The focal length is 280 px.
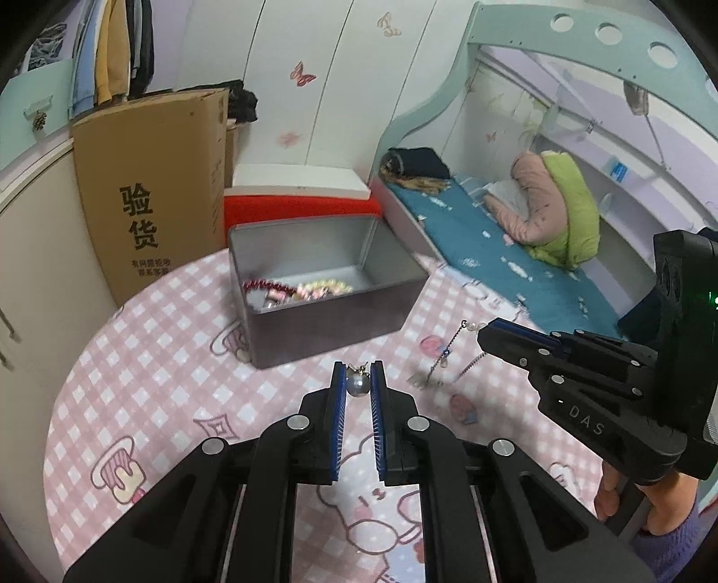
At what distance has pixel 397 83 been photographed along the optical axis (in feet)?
3.669

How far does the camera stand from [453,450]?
65 millimetres

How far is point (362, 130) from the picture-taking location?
1.296 metres

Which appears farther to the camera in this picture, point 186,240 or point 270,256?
point 186,240

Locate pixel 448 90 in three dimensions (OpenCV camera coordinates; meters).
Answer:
(0.490, -1.178, 1.166)

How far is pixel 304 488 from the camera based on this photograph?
14.7 centimetres

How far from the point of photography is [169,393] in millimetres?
161

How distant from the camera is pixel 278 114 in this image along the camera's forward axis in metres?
1.103

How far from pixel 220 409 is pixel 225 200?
1.082m

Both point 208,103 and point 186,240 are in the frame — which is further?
point 186,240

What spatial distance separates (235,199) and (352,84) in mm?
820

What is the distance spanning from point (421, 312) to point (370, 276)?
0.218 feet

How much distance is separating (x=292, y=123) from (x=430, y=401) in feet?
4.660

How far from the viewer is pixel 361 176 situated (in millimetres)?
1509

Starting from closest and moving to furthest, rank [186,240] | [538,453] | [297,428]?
[297,428], [538,453], [186,240]

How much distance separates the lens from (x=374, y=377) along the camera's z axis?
0.356ft

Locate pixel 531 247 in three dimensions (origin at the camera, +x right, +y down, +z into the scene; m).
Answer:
(0.894, -0.280, 1.236)
